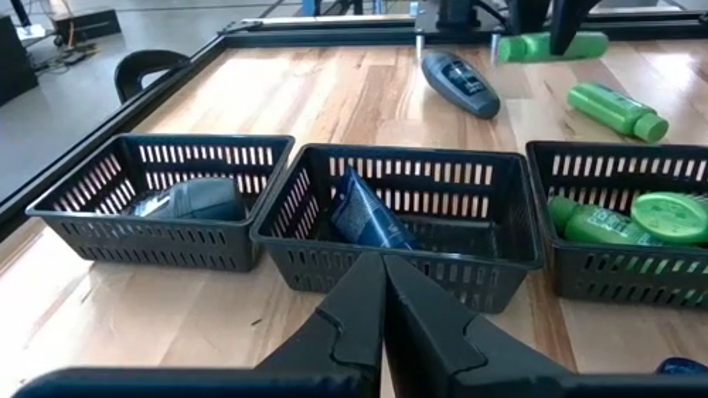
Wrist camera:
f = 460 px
Checking: how far is the surface at (7,84) from my camera right now, in cm?
333.0 cm
Depth comparison between the surface at (60,114) and the surface at (449,320): which is farther?
the surface at (60,114)
How far does the surface at (48,261) lie from the point of view of this shot, in cm?
33.4 cm
what is distance between the surface at (247,143) and the surface at (411,325)
(Unit: cm)
30.9 cm
Tell me how far it is between the surface at (449,320) and the surface at (7,84). (Unit: cm)
426.0 cm
So how far is the surface at (48,261) from the surface at (60,114), in cm?
334.7 cm
